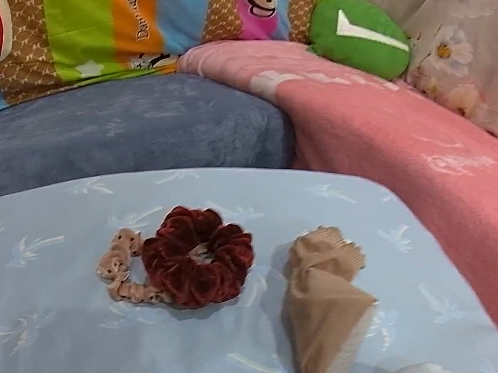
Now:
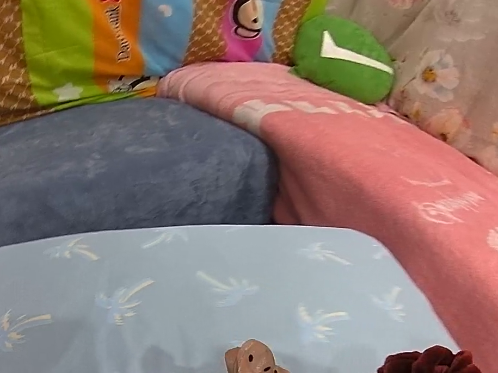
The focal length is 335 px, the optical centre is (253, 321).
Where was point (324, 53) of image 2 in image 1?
[340, 31]
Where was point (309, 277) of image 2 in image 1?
[314, 209]
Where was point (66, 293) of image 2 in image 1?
[80, 219]
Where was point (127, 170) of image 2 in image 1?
[146, 130]
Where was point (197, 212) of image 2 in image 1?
hidden
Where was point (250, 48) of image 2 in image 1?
[266, 27]
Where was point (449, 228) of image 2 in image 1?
[458, 178]
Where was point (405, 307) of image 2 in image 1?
[412, 242]
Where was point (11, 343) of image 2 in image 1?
[25, 260]
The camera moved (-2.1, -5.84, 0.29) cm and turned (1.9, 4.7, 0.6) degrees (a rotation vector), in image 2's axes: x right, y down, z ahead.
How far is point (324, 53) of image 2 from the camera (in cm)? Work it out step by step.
Match in image 1: (340, 31)
Lens distortion: too large to triangulate
Depth by eye ~ 78.0 cm
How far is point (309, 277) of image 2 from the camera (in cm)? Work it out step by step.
Match in image 1: (314, 209)
Lens distortion: too large to triangulate
Depth by eye ~ 32.3 cm
